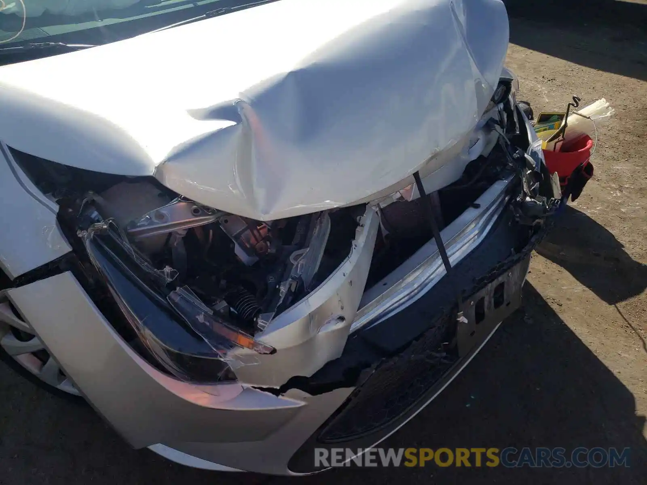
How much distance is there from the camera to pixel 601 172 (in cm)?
396

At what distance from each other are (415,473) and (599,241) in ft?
6.68

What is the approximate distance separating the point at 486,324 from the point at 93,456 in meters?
1.74

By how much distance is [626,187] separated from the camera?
3.81m

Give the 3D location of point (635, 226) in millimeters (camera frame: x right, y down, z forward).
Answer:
(2065, -108, 3438)

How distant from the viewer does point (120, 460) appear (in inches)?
86.7

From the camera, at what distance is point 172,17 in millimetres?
2662

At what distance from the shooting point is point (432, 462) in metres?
2.19

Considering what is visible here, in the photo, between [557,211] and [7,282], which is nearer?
[7,282]

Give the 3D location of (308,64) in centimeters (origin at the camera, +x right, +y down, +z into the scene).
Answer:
(-5, -58, 169)

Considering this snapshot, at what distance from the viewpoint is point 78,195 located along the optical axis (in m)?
1.72

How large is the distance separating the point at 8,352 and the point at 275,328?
149 cm

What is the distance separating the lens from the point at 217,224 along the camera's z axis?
1866 mm

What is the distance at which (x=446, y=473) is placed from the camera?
2154 millimetres

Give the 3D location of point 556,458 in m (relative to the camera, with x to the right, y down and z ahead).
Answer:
(0.98, 0.91, 2.20)

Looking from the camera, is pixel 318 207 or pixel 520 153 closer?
pixel 318 207

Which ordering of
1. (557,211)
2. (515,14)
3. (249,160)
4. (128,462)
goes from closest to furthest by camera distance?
(249,160) → (128,462) → (557,211) → (515,14)

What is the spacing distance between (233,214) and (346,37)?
2.53 ft

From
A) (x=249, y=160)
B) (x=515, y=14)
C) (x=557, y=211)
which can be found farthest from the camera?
(x=515, y=14)

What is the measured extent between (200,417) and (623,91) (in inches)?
215

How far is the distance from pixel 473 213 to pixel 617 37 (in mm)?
6152

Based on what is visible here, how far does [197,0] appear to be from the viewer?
2836 millimetres

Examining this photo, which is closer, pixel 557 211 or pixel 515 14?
pixel 557 211
